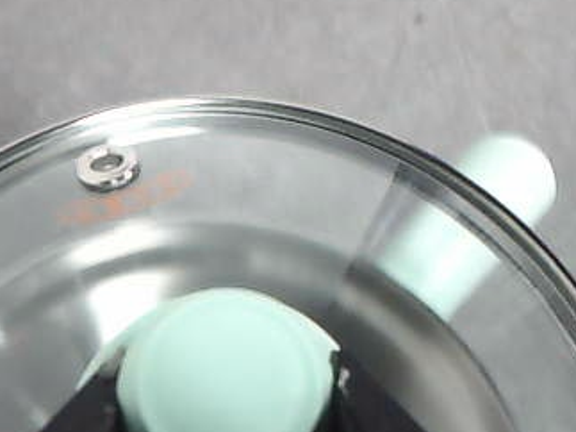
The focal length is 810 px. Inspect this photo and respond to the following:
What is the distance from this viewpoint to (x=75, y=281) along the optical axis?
0.554 ft

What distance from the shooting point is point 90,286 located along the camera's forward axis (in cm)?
17.0

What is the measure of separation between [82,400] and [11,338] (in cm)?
6.4

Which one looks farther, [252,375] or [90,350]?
[90,350]

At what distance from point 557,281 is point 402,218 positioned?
0.03m

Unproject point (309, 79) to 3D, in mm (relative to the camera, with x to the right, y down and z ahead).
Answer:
(11, -72, 428)

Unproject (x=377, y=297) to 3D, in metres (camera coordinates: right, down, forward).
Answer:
(0.019, 0.018, 0.179)

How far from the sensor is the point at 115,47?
1.389 ft

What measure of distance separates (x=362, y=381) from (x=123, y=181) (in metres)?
0.08

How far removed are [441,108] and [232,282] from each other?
0.27 meters

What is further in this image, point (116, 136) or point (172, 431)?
point (116, 136)

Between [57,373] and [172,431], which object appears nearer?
[172,431]

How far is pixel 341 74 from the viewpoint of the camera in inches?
17.00

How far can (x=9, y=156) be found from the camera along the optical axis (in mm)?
166

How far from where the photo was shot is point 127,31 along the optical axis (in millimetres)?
430

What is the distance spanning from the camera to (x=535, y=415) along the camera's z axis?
0.17m

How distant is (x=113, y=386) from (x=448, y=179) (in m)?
0.10

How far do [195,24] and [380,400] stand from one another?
14.28 inches

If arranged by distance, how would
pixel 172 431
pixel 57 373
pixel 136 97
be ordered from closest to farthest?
pixel 172 431, pixel 57 373, pixel 136 97

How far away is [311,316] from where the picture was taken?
0.605 ft

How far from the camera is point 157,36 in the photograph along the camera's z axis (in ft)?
1.41

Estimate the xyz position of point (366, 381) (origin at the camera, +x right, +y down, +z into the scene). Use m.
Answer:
(0.011, 0.022, 0.112)

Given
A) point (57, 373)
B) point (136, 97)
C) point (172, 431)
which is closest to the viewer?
point (172, 431)
